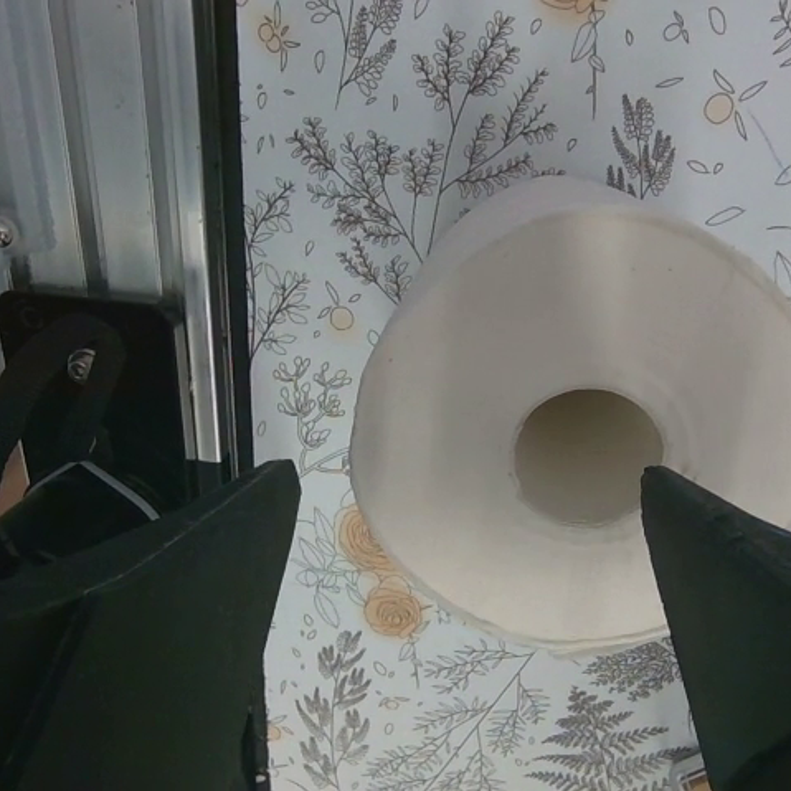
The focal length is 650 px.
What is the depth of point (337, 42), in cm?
20.9
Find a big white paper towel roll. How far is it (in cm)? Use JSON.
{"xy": [578, 339], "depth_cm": 13.7}
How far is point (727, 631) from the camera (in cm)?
9.8
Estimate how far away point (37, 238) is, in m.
0.238
